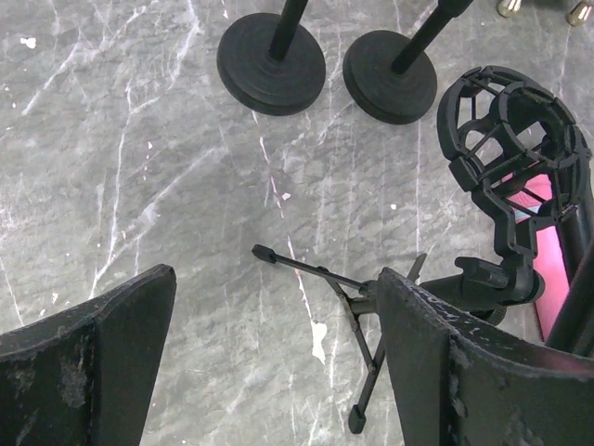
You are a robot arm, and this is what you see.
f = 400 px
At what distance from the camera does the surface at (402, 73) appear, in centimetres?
~43.1 cm

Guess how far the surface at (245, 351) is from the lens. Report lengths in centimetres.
~32.8 cm

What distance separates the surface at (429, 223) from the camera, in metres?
~0.414 m

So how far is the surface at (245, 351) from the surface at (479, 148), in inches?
~9.2 in

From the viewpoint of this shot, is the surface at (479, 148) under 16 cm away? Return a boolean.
False

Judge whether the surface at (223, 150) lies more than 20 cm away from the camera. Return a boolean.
True

